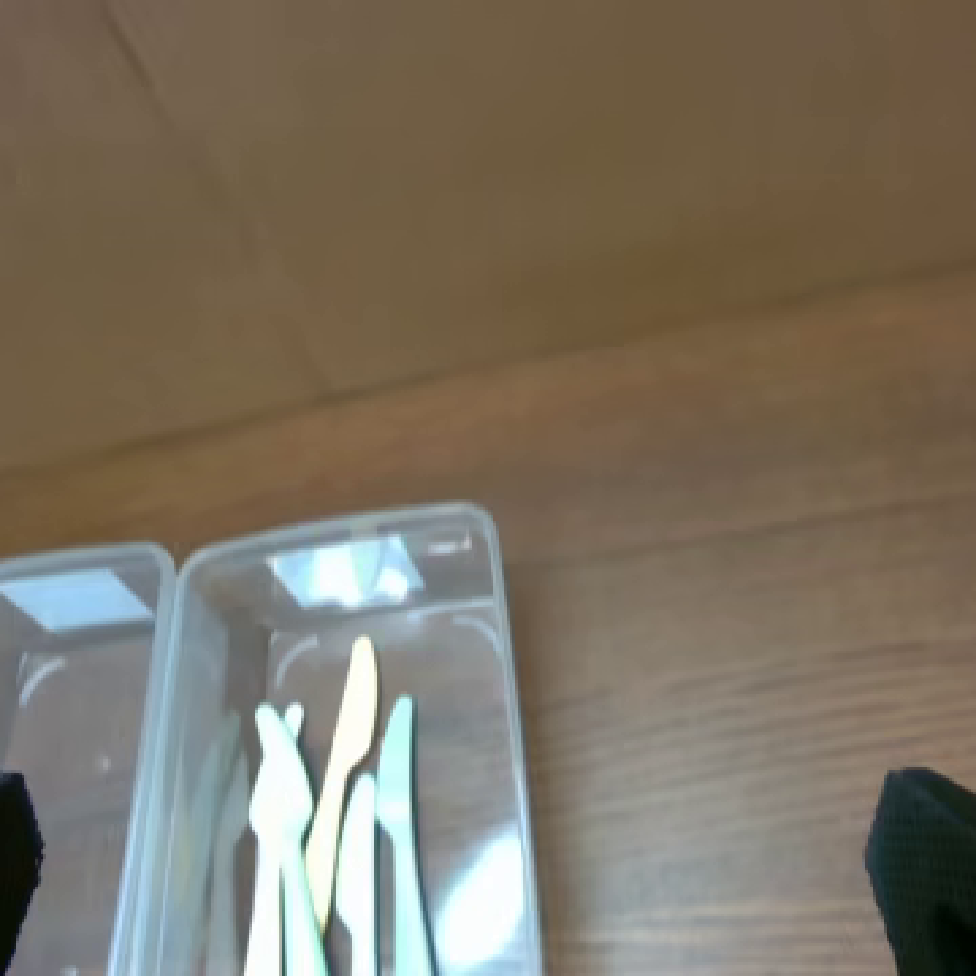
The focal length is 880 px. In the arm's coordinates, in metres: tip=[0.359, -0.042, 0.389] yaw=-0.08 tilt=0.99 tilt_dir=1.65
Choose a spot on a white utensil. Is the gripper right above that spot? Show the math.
White utensil: pixel (399, 733)
Going straight down, the gripper lands at: (637, 972)
Error right in the picture ~ -0.123 m
Error up in the picture ~ 0.123 m
Picture right, in the arm's axes = (cos(yaw), sin(yaw)) = (cos(-0.08), sin(-0.08)) = (0.997, -0.080)
Picture up, in the arm's axes = (-sin(yaw), cos(yaw)) = (0.080, 0.997)
Move = error right * picture right + error up * picture up = -0.123 * (0.997, -0.080) + 0.123 * (0.080, 0.997) = (-0.113, 0.132) m
New position = tip + move = (0.359, -0.042) + (-0.113, 0.132) = (0.246, 0.090) m
Distance to move = sqrt((-0.113)**2 + 0.132**2) = 0.174 m
Lined up (within 0.02 m)? 0.174 >= 0.02, so no
